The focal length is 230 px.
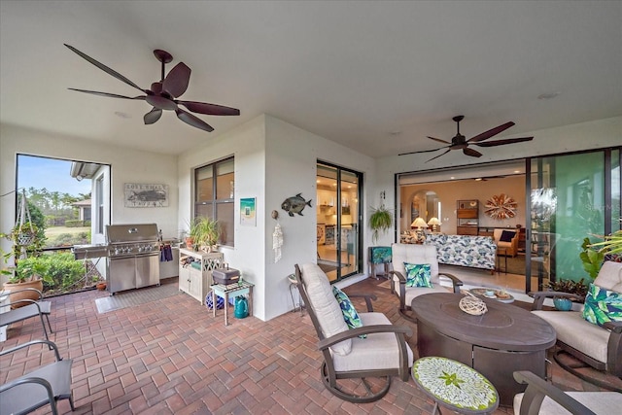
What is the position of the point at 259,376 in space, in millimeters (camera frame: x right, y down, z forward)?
(-493, 1603, 2221)

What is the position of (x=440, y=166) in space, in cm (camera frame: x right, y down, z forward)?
(287, -90, 519)

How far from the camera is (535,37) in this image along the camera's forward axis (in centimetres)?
190

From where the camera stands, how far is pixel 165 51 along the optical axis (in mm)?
2086

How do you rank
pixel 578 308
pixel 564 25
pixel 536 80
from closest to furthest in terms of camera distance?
pixel 564 25 → pixel 536 80 → pixel 578 308

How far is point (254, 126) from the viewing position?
11.8 ft

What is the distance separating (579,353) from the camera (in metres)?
2.17

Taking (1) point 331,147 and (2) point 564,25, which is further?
(1) point 331,147

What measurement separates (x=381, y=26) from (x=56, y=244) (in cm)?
677

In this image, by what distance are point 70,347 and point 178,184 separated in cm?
382

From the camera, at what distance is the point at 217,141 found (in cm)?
443

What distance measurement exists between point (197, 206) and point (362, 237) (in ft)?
12.9

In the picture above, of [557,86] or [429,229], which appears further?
[429,229]

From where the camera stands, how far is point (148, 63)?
7.41 feet

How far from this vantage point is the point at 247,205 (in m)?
3.71

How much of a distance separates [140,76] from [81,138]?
10.8ft

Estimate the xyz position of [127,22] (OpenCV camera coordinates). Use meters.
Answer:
(-1.38, -1.39, 1.77)

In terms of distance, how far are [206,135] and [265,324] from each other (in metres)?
3.38

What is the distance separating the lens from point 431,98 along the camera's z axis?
2.95 meters

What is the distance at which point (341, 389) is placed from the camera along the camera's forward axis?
2035 millimetres

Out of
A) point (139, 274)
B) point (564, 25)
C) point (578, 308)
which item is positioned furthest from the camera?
point (139, 274)

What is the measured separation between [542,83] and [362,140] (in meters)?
2.57
